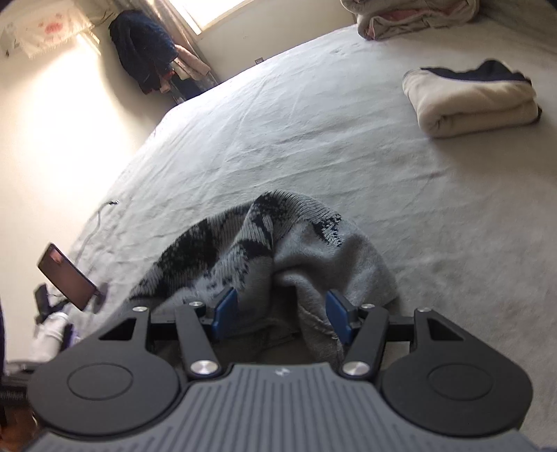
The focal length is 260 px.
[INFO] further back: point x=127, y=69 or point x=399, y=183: point x=127, y=69
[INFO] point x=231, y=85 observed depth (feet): 3.9
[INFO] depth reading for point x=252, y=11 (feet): 5.6
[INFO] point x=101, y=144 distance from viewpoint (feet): 5.5
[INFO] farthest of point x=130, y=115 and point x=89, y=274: point x=130, y=115
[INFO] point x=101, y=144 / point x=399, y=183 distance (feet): 7.4
